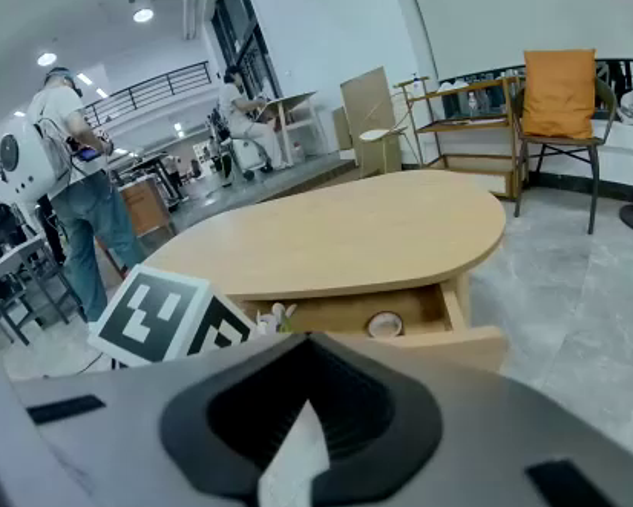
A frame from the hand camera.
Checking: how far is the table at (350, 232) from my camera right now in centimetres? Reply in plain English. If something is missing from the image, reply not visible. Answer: It's about 45 cm away.
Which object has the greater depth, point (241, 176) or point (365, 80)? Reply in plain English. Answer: Point (241, 176).
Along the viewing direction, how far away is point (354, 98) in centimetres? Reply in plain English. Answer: Roughly 194 cm from the viewpoint.
